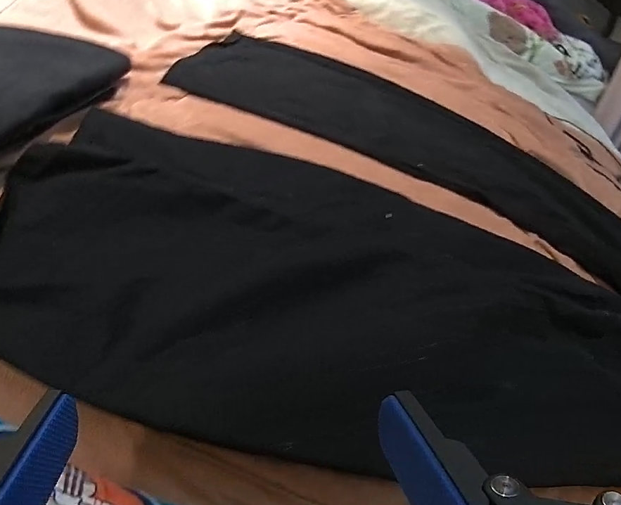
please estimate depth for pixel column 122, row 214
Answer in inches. That's 8.7 inches.
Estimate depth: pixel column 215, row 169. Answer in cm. It's roughly 28.9 centimeters from the lens.
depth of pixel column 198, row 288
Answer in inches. About 8.0 inches.
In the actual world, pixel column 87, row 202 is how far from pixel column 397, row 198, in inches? 9.2 inches
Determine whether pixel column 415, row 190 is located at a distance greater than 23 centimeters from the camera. yes
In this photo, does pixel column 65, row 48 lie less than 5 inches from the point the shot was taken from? no
